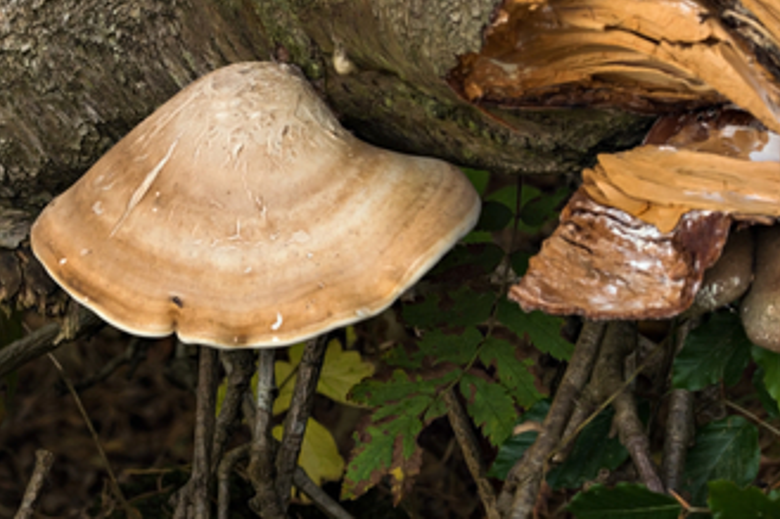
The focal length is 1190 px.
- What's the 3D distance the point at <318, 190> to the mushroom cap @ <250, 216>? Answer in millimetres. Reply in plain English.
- Taking depth into account, the point at <318, 190> and the mushroom cap @ <250, 216> are 27 mm apart.
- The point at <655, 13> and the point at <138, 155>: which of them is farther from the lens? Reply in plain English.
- Of the point at <655, 13> and the point at <138, 155>, the camera is farther from the point at <138, 155>.
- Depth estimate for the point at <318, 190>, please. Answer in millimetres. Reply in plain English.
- From the viewpoint of this photo, the point at <318, 190> is 440 mm away.
